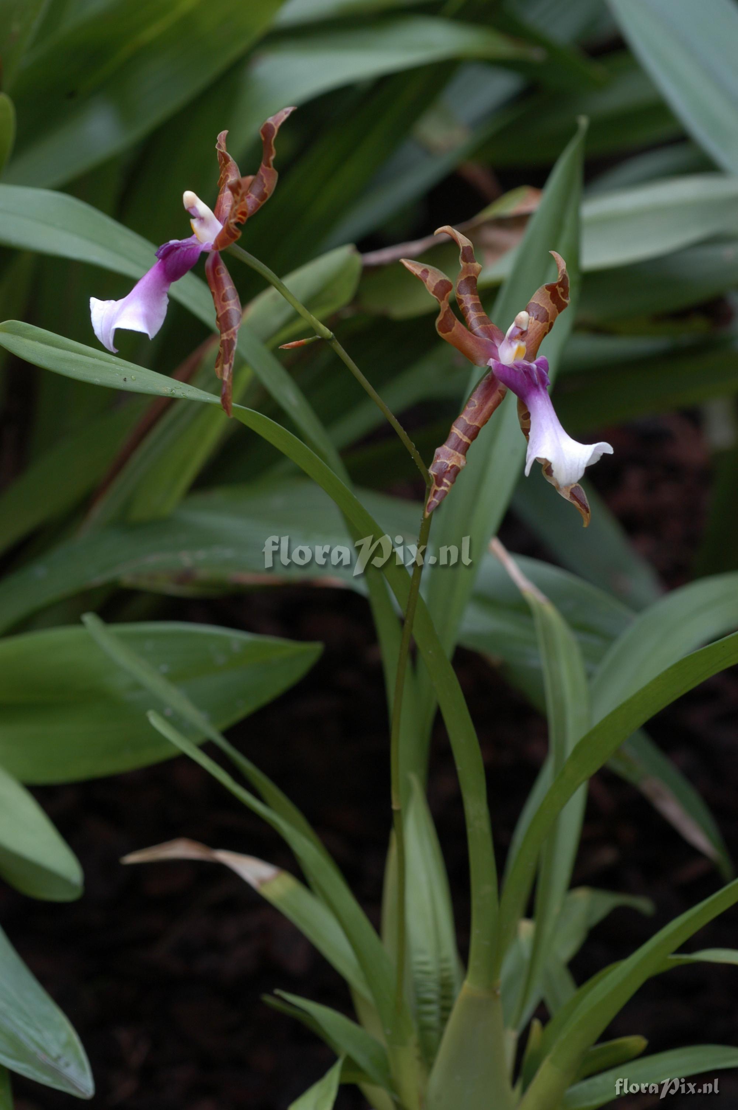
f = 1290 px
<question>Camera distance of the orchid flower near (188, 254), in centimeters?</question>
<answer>44.8 cm</answer>
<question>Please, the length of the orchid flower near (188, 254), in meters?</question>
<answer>0.102 m</answer>
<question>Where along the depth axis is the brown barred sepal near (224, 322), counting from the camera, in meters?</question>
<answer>0.448 m</answer>
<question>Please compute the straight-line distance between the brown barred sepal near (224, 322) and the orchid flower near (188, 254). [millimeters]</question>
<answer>27 mm</answer>
